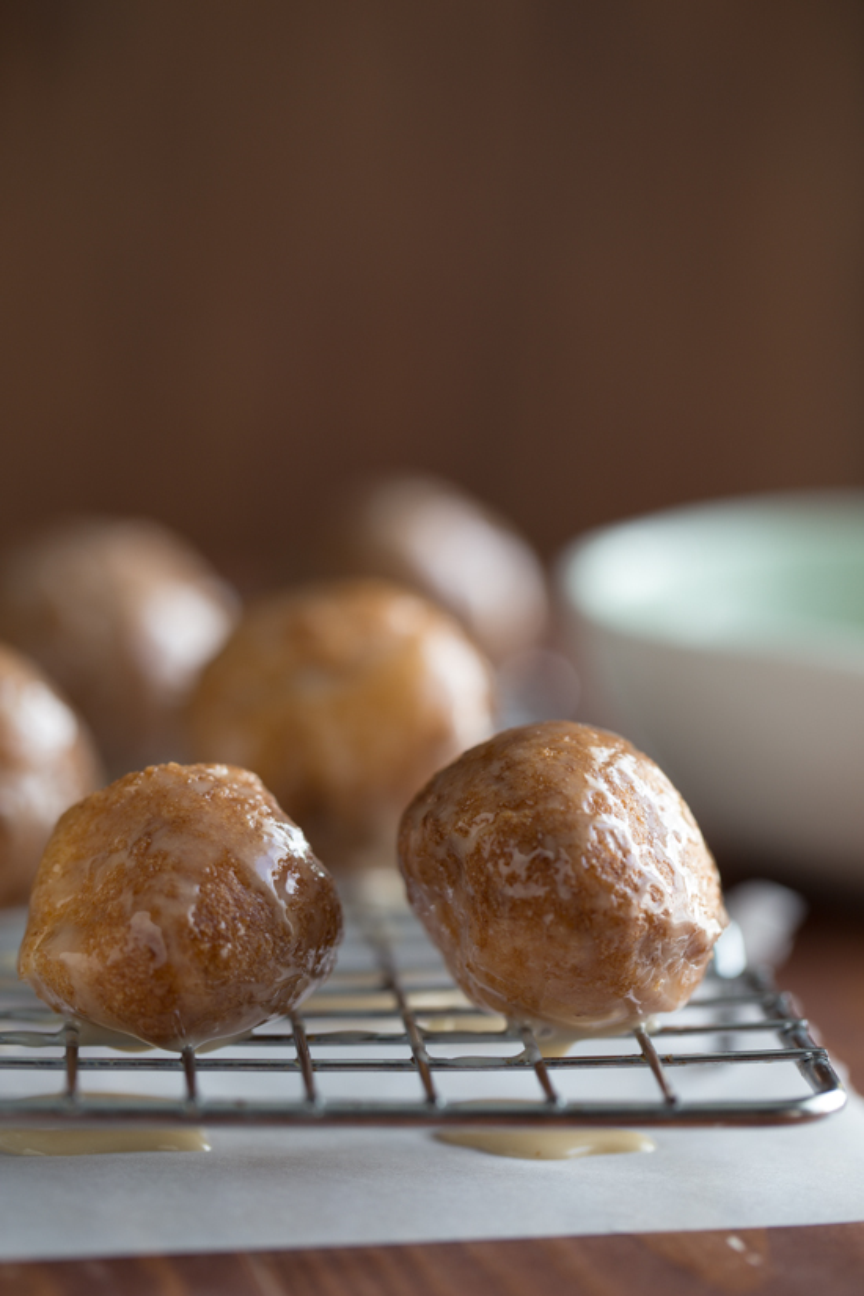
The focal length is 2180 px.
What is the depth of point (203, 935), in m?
0.25
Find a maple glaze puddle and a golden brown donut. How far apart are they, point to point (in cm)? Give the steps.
Maple glaze puddle: pixel (545, 1142), depth ≈ 25.9 cm
Golden brown donut: pixel (563, 878), depth ≈ 25.5 cm
Difference in the image plane ≈ 3.2 cm
Depth difference = 25.9 − 25.5 = 0.4 cm
Straight-line distance = √(difference in the image plane² + depth difference²) = √(3.2² + 0.4²) = 3.2 cm
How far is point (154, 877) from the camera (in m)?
0.26
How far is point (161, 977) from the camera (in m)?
0.25
